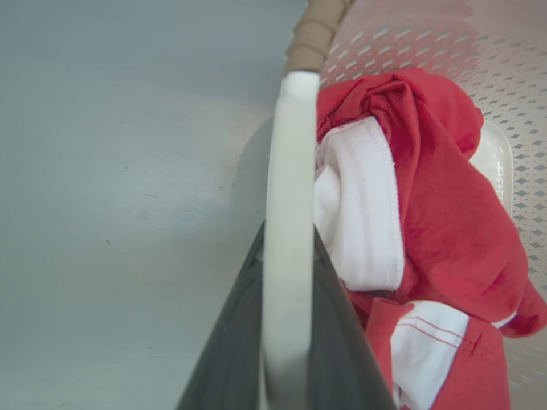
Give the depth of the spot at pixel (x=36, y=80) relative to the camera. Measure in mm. Approx. 204 mm
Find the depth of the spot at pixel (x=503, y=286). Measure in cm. Approx. 13.1 cm
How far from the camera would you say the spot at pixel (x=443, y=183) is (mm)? Approx. 130 mm
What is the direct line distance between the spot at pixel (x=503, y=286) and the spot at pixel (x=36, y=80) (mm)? Approx. 328 mm
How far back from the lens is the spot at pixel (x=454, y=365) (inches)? Approx. 4.7 in
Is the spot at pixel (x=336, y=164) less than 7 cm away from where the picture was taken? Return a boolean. False
